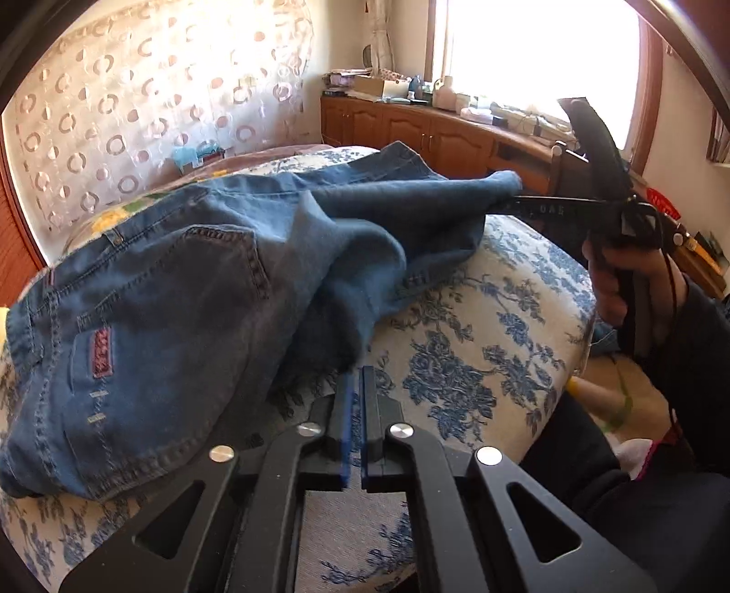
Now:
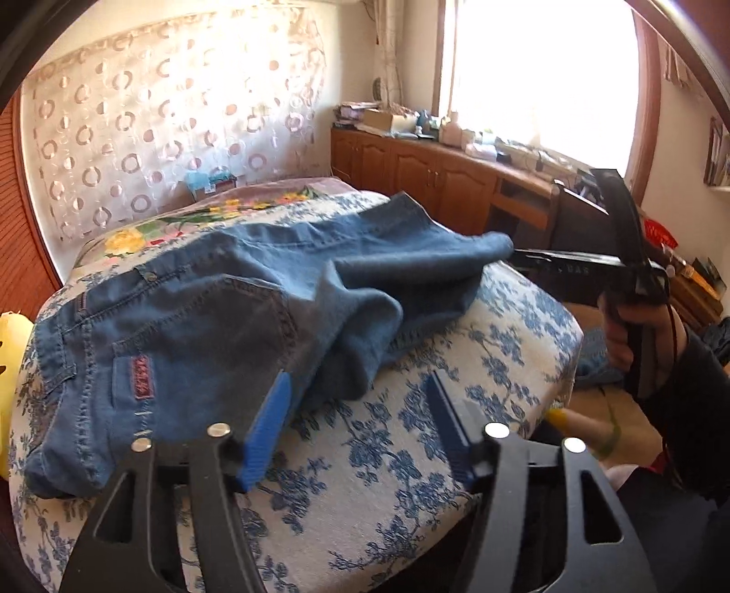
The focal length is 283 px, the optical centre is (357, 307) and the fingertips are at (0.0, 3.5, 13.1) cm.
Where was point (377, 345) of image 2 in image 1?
[373, 295]
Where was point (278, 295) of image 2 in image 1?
[250, 239]
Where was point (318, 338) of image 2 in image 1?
[294, 285]
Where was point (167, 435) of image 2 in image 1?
[123, 419]
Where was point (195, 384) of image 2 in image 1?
[157, 356]
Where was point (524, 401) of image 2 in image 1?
[548, 364]
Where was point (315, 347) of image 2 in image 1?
[290, 297]
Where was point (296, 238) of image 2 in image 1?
[278, 188]
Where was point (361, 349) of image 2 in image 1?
[352, 299]
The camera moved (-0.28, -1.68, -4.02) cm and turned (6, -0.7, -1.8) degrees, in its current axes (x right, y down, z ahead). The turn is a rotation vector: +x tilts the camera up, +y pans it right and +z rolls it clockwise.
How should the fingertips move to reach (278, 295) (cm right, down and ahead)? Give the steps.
Match in image 1: (250, 239)
Lens distortion: too large to triangulate
Estimated depth ≈ 19.9 cm
Right of the camera ≈ -5.7 cm
Down from the camera ≈ -0.9 cm
Offset = (right, down, depth) − fingertips = (-5.7, -0.9, 19.9) − (0.0, 3.5, 13.1) = (-5.7, -4.4, 6.8) cm
Between the fingers? no
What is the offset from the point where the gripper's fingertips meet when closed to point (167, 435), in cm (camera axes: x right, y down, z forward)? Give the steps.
Match in image 1: (123, 419)
Lens distortion: too large to triangulate
Estimated depth ≈ 13.5 cm
Right of the camera ≈ -12.1 cm
Down from the camera ≈ 8.1 cm
Offset = (right, down, depth) − fingertips = (-12.1, 8.1, 13.5) − (0.0, 3.5, 13.1) = (-12.1, 4.6, 0.4) cm
Between the fingers? no
